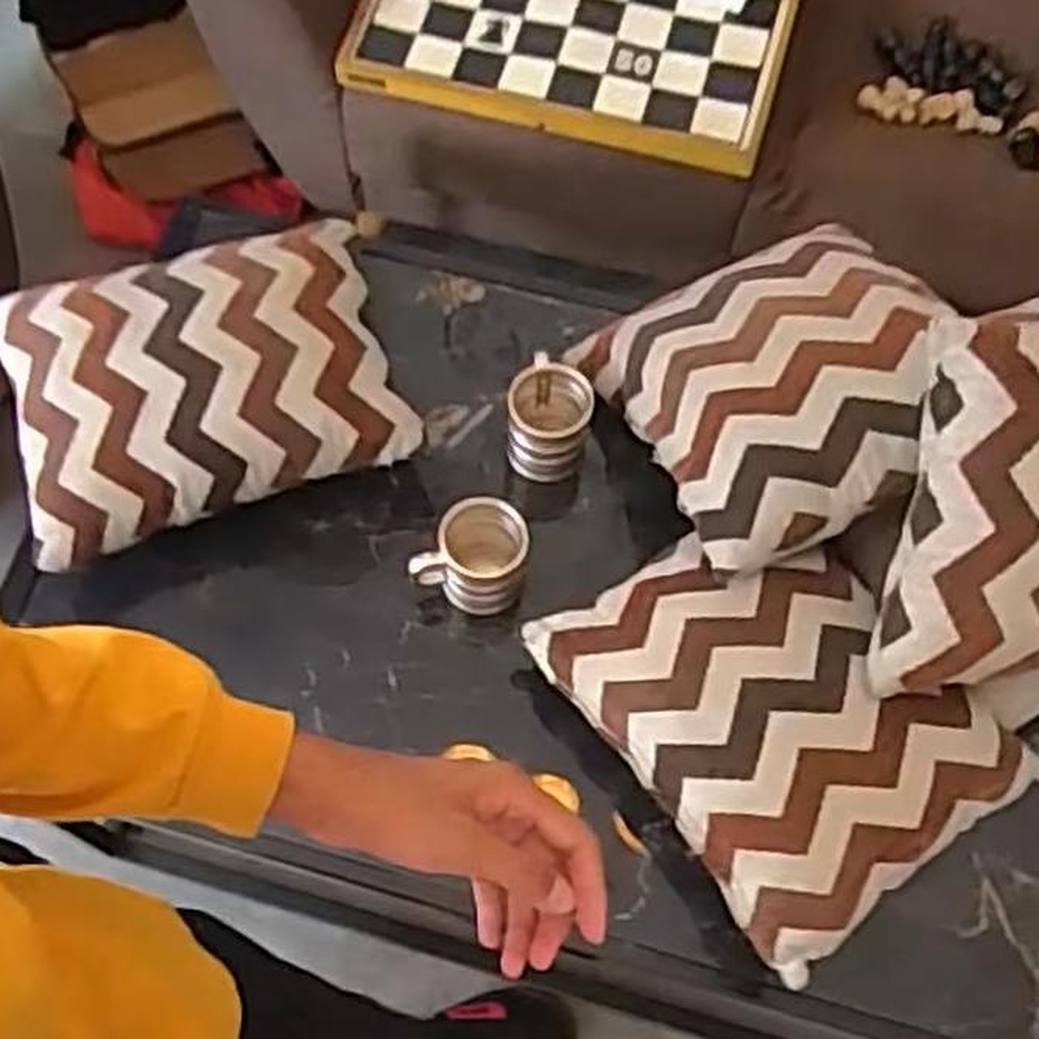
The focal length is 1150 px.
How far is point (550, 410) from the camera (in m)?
1.038
